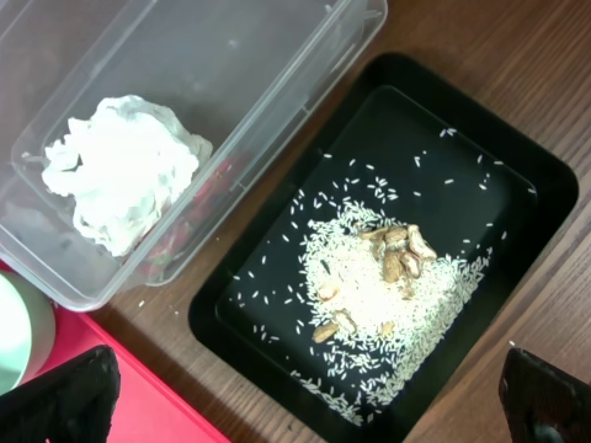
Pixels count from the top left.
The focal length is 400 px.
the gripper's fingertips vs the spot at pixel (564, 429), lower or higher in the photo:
Higher.
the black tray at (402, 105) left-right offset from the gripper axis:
7.7 cm right.
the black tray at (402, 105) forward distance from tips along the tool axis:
27.6 cm.
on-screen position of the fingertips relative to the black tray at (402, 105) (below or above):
Below.
